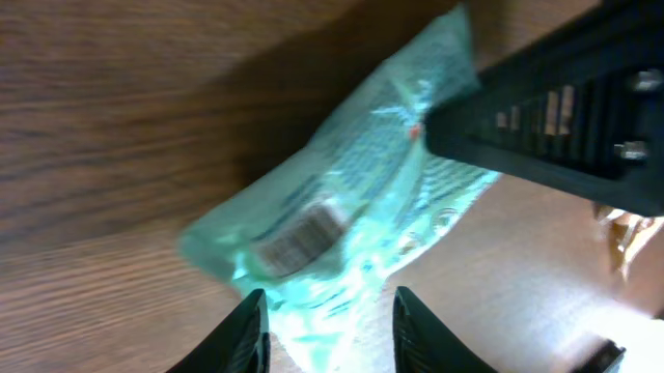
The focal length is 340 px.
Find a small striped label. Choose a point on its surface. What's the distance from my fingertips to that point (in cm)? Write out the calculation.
Where the fingertips would meet: pixel (329, 306), depth ~ 9.5 cm
Small striped label: pixel (314, 232), depth ~ 10.2 cm
Ahead = object depth - fingertip depth = 10.2 - 9.5 = 0.7 cm
Right of the fingertips ~ -0.5 cm
Down from the fingertips ~ -2.0 cm
Total distance = sqrt(ahead**2 + right**2 + down**2) = sqrt(0.7**2 + (-0.5)**2 + (-2.0)**2) = 2.2 cm
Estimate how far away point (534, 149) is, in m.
0.12
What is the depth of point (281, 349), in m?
0.14
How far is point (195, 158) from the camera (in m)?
0.11
